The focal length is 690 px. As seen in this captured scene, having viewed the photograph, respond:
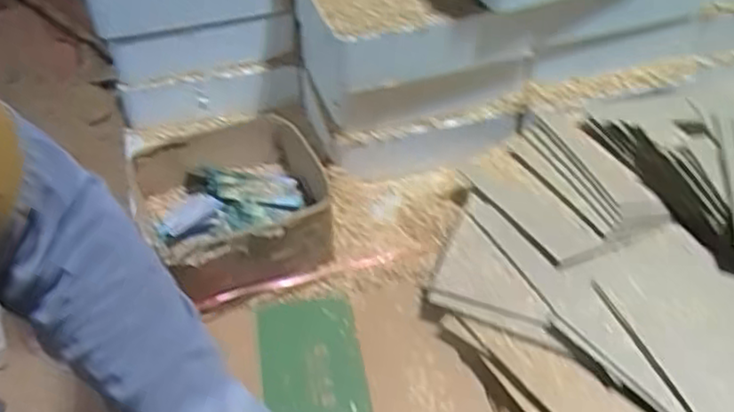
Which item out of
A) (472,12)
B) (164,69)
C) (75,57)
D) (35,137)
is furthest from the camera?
(75,57)

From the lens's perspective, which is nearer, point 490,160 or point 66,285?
point 66,285

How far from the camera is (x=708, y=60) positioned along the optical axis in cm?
95.0

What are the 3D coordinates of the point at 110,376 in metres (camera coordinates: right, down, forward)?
(-0.151, 0.101, 0.410)

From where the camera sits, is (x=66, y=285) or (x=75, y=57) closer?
(x=66, y=285)

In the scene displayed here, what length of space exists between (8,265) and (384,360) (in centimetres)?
37.4

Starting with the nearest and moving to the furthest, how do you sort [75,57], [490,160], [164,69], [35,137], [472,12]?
[35,137] → [472,12] → [490,160] → [164,69] → [75,57]

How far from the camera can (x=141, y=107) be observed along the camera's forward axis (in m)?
0.978

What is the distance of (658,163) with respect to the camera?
764mm

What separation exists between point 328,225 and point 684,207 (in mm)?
386

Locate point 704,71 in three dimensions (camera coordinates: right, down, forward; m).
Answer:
(0.465, -0.185, 0.957)

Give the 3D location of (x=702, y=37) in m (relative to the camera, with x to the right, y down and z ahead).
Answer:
(0.445, -0.224, 0.922)

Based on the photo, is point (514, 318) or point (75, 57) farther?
point (75, 57)

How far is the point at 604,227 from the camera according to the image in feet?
2.428

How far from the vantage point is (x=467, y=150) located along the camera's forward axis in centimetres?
88.0

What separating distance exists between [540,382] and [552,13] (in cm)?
41.9

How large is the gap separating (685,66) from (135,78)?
739mm

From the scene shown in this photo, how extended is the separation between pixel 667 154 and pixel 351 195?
368mm

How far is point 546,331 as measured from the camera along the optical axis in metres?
0.649

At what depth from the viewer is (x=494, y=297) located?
2.226ft

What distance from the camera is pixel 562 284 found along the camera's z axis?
0.685m

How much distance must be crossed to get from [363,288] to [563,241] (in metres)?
0.216

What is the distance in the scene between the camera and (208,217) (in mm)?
716
